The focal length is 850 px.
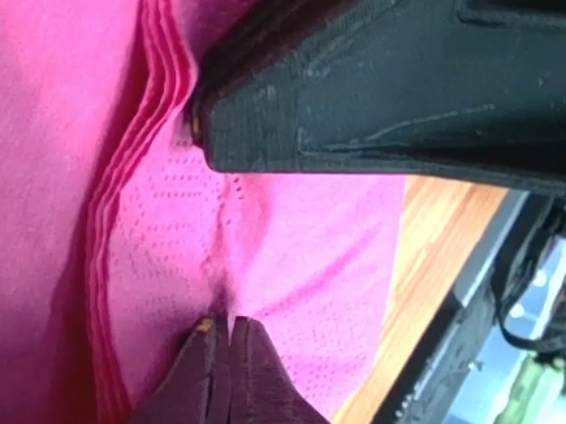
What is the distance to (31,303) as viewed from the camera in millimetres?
99

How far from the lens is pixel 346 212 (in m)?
0.159

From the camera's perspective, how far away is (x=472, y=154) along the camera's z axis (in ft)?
0.366

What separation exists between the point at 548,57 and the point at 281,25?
0.032 m

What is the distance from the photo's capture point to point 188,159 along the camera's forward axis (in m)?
0.115

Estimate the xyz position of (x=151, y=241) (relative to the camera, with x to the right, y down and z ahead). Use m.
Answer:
(-0.018, 0.004, 0.116)

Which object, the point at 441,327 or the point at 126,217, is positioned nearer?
the point at 126,217

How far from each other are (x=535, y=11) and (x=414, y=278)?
208mm

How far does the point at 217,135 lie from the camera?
107 millimetres

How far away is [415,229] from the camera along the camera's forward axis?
27.2 centimetres

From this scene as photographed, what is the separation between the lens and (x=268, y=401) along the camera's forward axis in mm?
102

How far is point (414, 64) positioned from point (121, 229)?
0.042 metres

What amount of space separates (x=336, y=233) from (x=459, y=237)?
7.96 inches

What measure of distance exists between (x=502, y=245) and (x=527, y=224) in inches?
0.89

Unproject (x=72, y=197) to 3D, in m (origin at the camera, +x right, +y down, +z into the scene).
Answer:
(-0.025, -0.002, 0.099)

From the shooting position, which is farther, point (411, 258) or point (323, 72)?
point (411, 258)

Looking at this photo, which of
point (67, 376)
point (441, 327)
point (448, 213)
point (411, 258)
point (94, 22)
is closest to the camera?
point (94, 22)

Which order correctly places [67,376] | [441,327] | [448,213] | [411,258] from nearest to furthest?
[67,376]
[411,258]
[448,213]
[441,327]

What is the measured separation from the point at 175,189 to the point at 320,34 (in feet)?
0.103

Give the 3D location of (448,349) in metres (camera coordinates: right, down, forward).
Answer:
(0.083, 0.070, 0.434)

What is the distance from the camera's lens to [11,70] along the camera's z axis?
0.083 meters

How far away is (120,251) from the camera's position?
0.363 feet

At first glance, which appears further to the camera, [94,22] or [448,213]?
[448,213]
